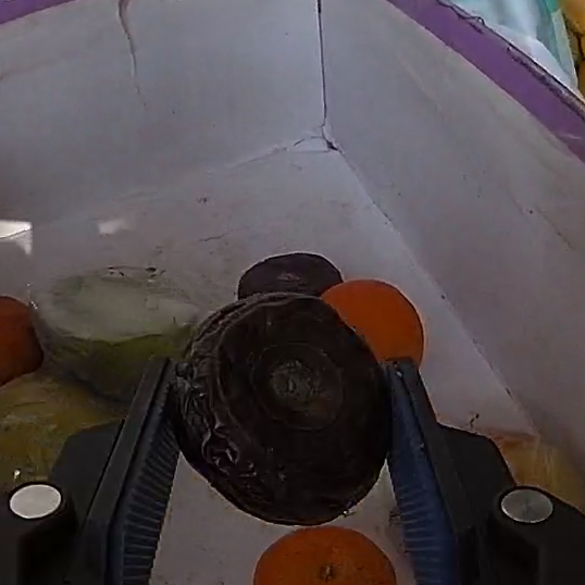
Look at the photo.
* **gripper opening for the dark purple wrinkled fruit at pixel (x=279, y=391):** 4.0 cm.
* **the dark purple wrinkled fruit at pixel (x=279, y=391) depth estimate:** 10.5 cm.
